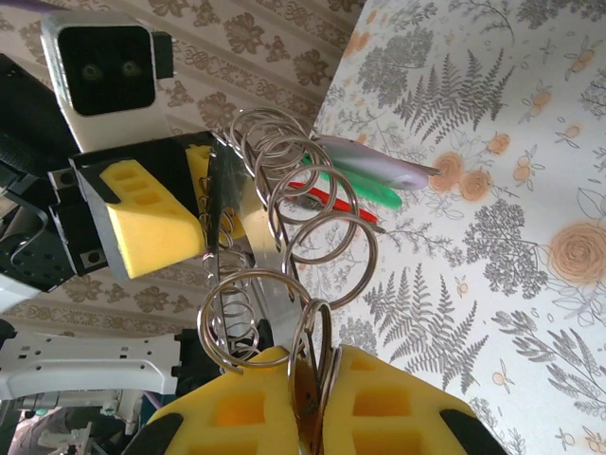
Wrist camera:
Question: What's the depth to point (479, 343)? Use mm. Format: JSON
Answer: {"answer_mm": 284}

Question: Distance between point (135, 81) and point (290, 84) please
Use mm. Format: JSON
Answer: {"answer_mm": 562}

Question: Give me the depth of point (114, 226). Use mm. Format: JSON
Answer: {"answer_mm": 148}

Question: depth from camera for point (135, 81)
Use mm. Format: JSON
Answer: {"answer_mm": 188}

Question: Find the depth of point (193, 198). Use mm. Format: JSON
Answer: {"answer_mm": 210}

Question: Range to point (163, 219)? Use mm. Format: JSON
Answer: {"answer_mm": 146}

